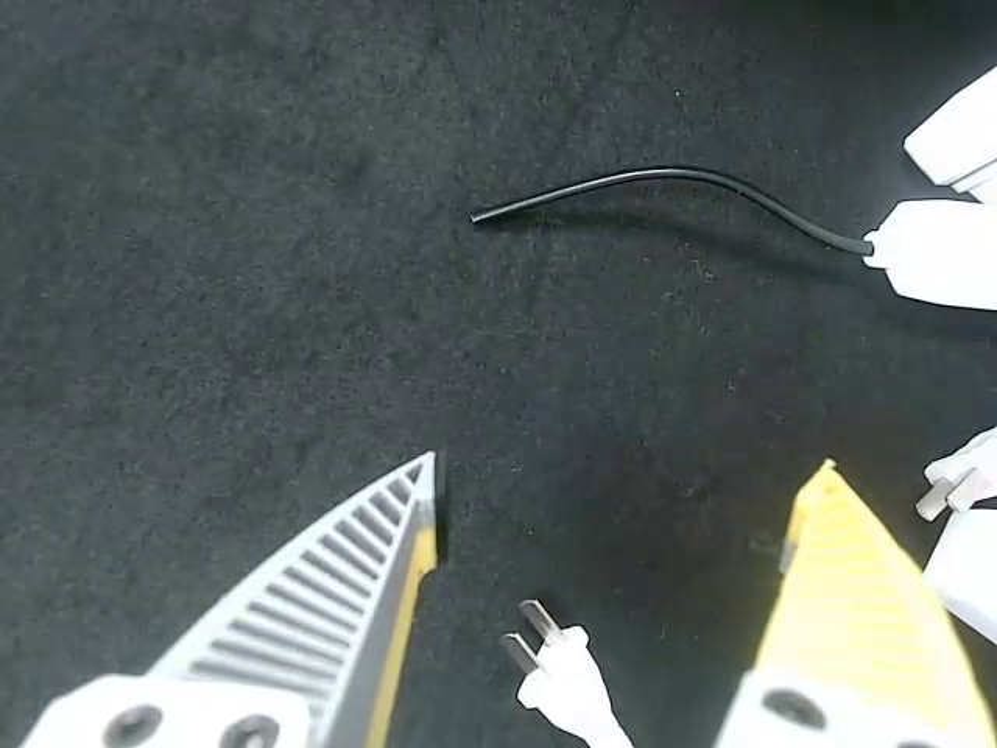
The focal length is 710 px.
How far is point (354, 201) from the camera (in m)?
0.215
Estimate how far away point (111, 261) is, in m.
0.205
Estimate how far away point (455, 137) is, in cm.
22.2
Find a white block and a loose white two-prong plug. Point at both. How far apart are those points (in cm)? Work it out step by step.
White block: pixel (943, 250), depth ≈ 21.2 cm
Loose white two-prong plug: pixel (556, 688), depth ≈ 18.5 cm
Difference in the image plane ≈ 16.7 cm
Depth difference = 21.2 − 18.5 = 2.7 cm
Straight-line distance = √(difference in the image plane² + depth difference²) = √(16.7² + 2.7²) = 16.9 cm
